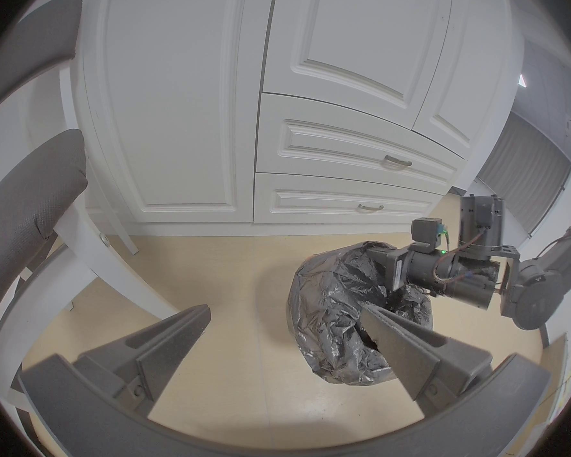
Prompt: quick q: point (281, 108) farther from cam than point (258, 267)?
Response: no

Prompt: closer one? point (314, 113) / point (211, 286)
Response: point (314, 113)

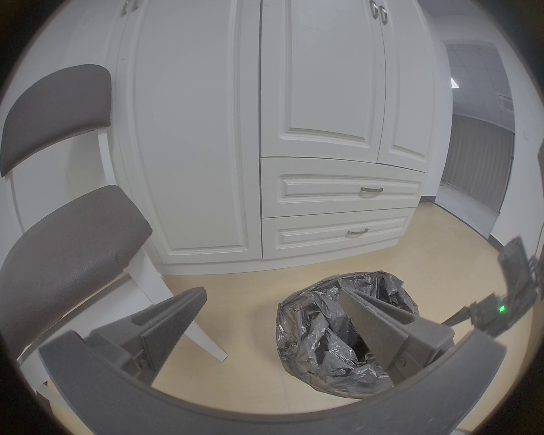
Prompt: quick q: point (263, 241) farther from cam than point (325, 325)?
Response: yes

